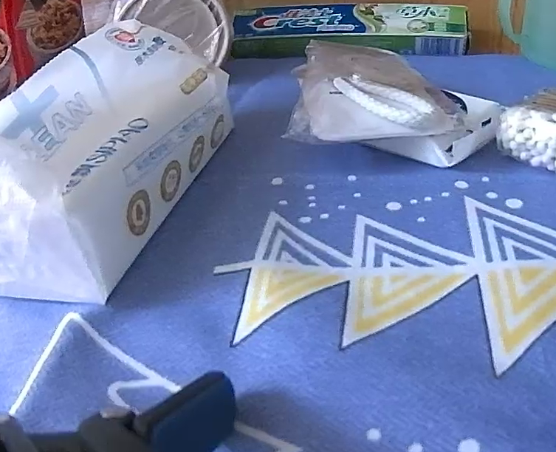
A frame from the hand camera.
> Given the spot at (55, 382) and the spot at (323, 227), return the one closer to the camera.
the spot at (55, 382)
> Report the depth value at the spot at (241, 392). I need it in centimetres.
15.7 cm
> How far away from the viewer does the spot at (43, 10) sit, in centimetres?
38.1 cm
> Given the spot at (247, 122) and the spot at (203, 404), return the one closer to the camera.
the spot at (203, 404)
